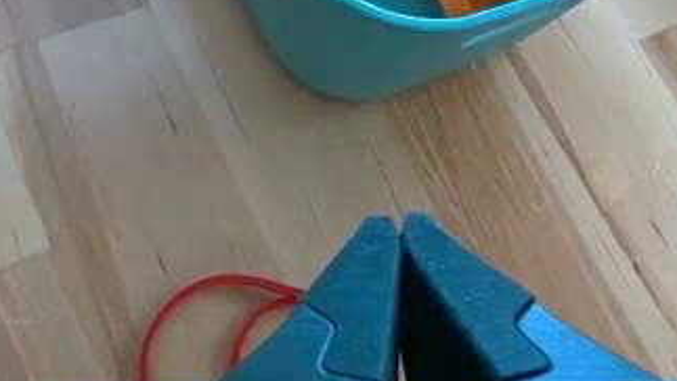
range to point (76,97)	0.163 meters.
depth at point (518,147)	0.189 meters.
point (351,126) observed depth	0.178 meters.
camera depth of point (476,239)	0.178 meters.
point (541,72) camera depth	0.198 meters.
depth order point (516,118) vs point (72,294) - farther	Point (516,118).
point (76,97) → point (516,118) length	0.117 meters.
